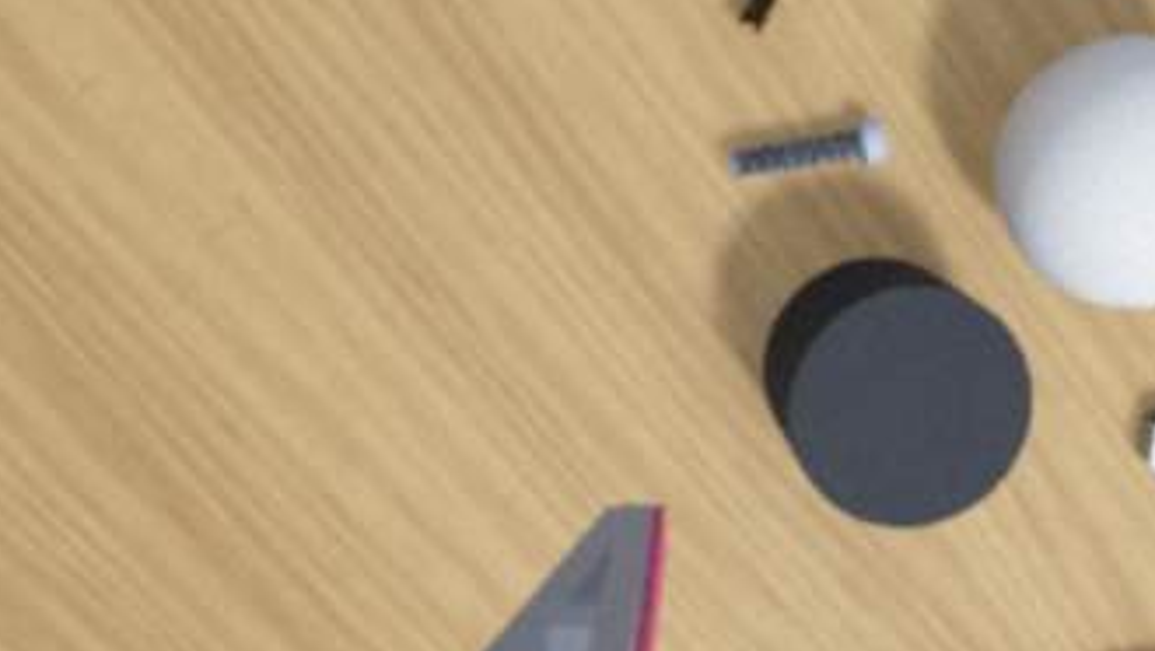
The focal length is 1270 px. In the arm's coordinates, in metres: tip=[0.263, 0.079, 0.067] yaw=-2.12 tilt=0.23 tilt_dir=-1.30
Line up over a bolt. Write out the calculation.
Bolt: pixel (813, 152)
Going straight down, the gripper lands at: (912, 325)
Gap right in the picture ≈ -0.011 m
Gap up in the picture ≈ 0.026 m
Picture right, in the arm's axes = (cos(yaw), sin(yaw)) = (cos(-2.12), sin(-2.12)) = (-0.522, -0.853)
Picture up, in the arm's axes = (-sin(yaw), cos(yaw)) = (0.853, -0.522)
Move = gap right * picture right + gap up * picture up = -0.011 * (-0.522, -0.853) + 0.026 * (0.853, -0.522) = (0.028, -0.004) m
New position = tip + move = (0.263, 0.079) + (0.028, -0.004) = (0.291, 0.075) m
Length of the move = sqrt(0.028^2 + (-0.004)^2) = 0.028 m
Lined up already (within 0.02 m)? 0.028 >= 0.02, so no
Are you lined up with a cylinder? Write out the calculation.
Cylinder: pixel (897, 393)
Going straight down, the gripper lands at: (912, 325)
Gap right in the picture ≈ -0.002 m
Gap up in the picture ≈ -0.010 m
Picture right, in the arm's axes = (cos(yaw), sin(yaw)) = (cos(-2.12), sin(-2.12)) = (-0.522, -0.853)
Picture up, in the arm's axes = (-sin(yaw), cos(yaw)) = (0.853, -0.522)
Move = gap right * picture right + gap up * picture up = -0.002 * (-0.522, -0.853) + (-0.010) * (0.853, -0.522) = (-0.007, 0.007) m
New position = tip + move = (0.263, 0.079) + (-0.007, 0.007) = (0.256, 0.086) m
Length of the move = sqrt((-0.007)^2 + 0.007^2) = 0.010 m
Lined up (within 0.02 m)? 0.010 < 0.02, so yes
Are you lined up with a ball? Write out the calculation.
Ball: pixel (1135, 169)
Going straight down, the gripper lands at: (912, 325)
Gap right in the picture ≈ 0.029 m
Gap up in the picture ≈ 0.025 m
Picture right, in the arm's axes = (cos(yaw), sin(yaw)) = (cos(-2.12), sin(-2.12)) = (-0.522, -0.853)
Picture up, in the arm's axes = (-sin(yaw), cos(yaw)) = (0.853, -0.522)
Move = gap right * picture right + gap up * picture up = 0.029 * (-0.522, -0.853) + 0.025 * (0.853, -0.522) = (0.006, -0.038) m
New position = tip + move = (0.263, 0.079) + (0.006, -0.038) = (0.269, 0.041) m
Length of the move = sqrt(0.006^2 + (-0.038)^2) = 0.038 m
Lined up (within 0.02 m)? 0.038 >= 0.02, so no
